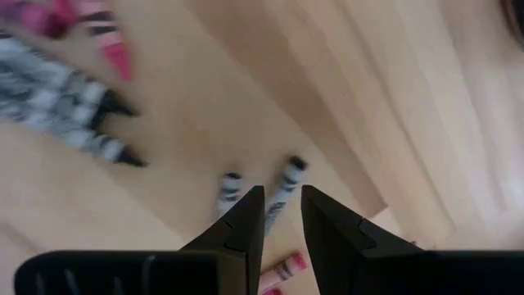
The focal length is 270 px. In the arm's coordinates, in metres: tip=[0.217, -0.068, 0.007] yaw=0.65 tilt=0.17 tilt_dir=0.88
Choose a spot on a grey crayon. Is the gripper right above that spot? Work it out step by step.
Grey crayon: pixel (280, 195)
Going straight down, the gripper lands at: (276, 177)
Gap right in the image ≈ 0.002 m
Gap up in the image ≈ -0.010 m
Image right, in the arm's axes = (cos(yaw), sin(yaw)) = (cos(0.65), sin(0.65)) = (0.796, 0.605)
Image up, in the arm's axes = (-sin(yaw), cos(yaw)) = (-0.605, 0.796)
Move = gap right × image right + gap up × image up = 0.002 × (0.796, 0.605) + (-0.010) × (-0.605, 0.796) = (0.008, -0.007) m
Goal = tip + move = (0.217, -0.068) + (0.008, -0.007) = (0.225, -0.075) m
Distance to move = √(0.008² + (-0.007)²) = 0.011 m
Lined up (within 0.02 m)? 0.011 < 0.02, so yes
